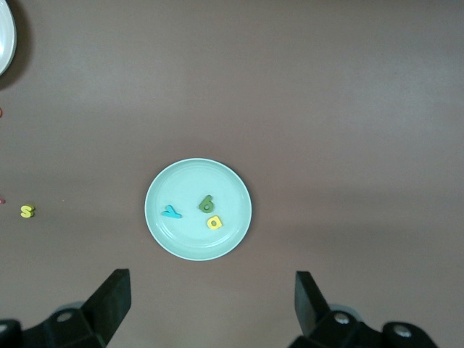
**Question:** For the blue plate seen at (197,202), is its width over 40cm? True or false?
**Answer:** False

